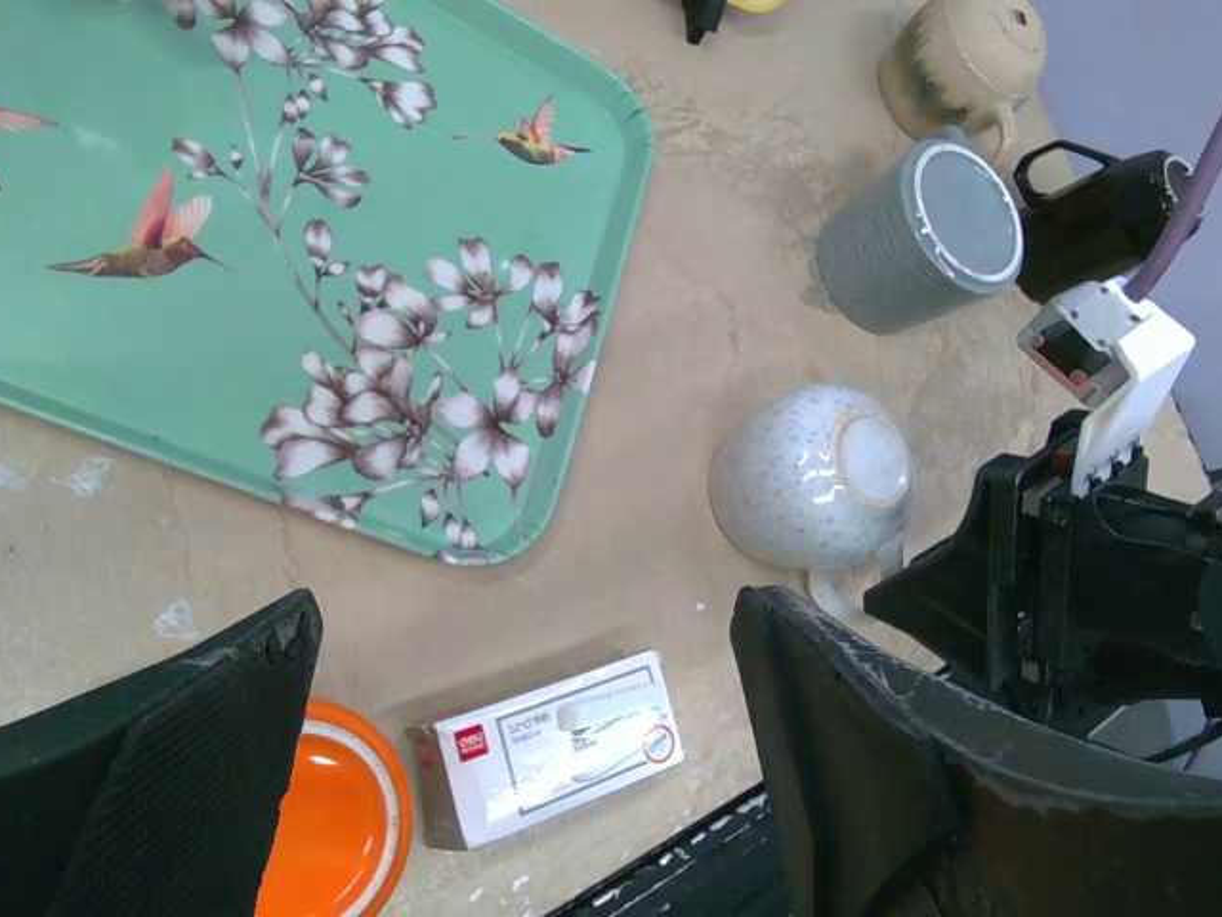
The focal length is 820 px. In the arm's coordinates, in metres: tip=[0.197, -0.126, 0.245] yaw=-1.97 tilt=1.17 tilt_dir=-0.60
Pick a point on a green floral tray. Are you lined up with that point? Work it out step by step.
Green floral tray: pixel (233, 228)
Spot straight below the gripper: (336, 669)
Offset right in the picture: about -0.065 m
Offset up in the picture: about 0.194 m
Picture right, in the arm's axes = (cos(yaw), sin(yaw)) = (cos(-1.97), sin(-1.97)) = (-0.389, -0.921)
Picture up, in the arm's axes = (-sin(yaw), cos(yaw)) = (0.921, -0.389)
Move = offset right * picture right + offset up * picture up = -0.065 * (-0.389, -0.921) + 0.194 * (0.921, -0.389) = (0.204, -0.016) m
Target = tip + move = (0.197, -0.126) + (0.204, -0.016) = (0.401, -0.142) m
Length of the move = sqrt(0.204^2 + (-0.016)^2) = 0.205 m
Lined up (within 0.02 m)? 0.205 >= 0.02, so no
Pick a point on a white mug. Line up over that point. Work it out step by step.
White mug: pixel (814, 459)
Spot straight below the gripper: (336, 669)
Offset right in the picture: about 0.203 m
Offset up in the picture: about 0.099 m
Picture right, in the arm's axes = (cos(yaw), sin(yaw)) = (cos(-1.97), sin(-1.97)) = (-0.389, -0.921)
Picture up, in the arm's axes = (-sin(yaw), cos(yaw)) = (0.921, -0.389)
Move = offset right * picture right + offset up * picture up = 0.203 * (-0.389, -0.921) + 0.099 * (0.921, -0.389) = (0.012, -0.225) m
Target = tip + move = (0.197, -0.126) + (0.012, -0.225) = (0.209, -0.351) m
Length of the move = sqrt(0.012^2 + (-0.225)^2) = 0.225 m
Already lined up (within 0.02 m)? 0.225 >= 0.02, so no
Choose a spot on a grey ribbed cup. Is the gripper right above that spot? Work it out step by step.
Grey ribbed cup: pixel (921, 249)
Spot straight below the gripper: (336, 669)
Offset right in the picture: about 0.294 m
Offset up in the picture: about 0.237 m
Picture right, in the arm's axes = (cos(yaw), sin(yaw)) = (cos(-1.97), sin(-1.97)) = (-0.389, -0.921)
Picture up, in the arm's axes = (-sin(yaw), cos(yaw)) = (0.921, -0.389)
Move = offset right * picture right + offset up * picture up = 0.294 * (-0.389, -0.921) + 0.237 * (0.921, -0.389) = (0.104, -0.363) m
Target = tip + move = (0.197, -0.126) + (0.104, -0.363) = (0.301, -0.489) m
Length of the move = sqrt(0.104^2 + (-0.363)^2) = 0.378 m
Lined up (within 0.02 m)? 0.378 >= 0.02, so no
